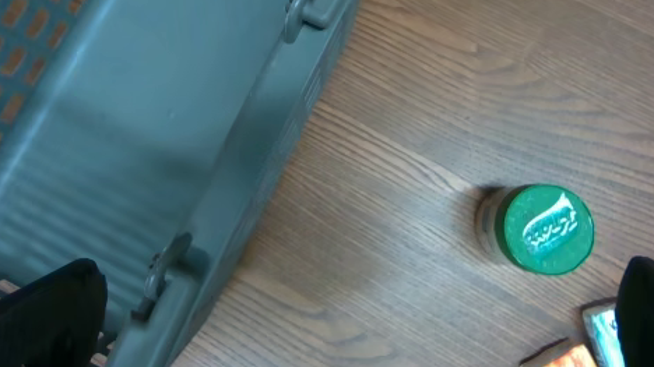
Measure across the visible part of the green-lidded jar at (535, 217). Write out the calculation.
Real size ≈ 6.2 cm
Endpoints: (535, 184), (535, 272)
Apparent size = 272 − 184 = 88 px
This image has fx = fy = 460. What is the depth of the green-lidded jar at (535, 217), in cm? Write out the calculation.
Depth = focal length × real size / apparent size = 460 × 6.2 / 88 = 32.4 cm
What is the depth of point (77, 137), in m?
0.418
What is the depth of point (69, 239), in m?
0.402
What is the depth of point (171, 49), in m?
0.433
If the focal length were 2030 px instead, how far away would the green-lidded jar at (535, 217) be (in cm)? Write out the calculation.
Depth = focal length × real size / apparent size = 2030 × 6.2 / 88 = 143.0 cm
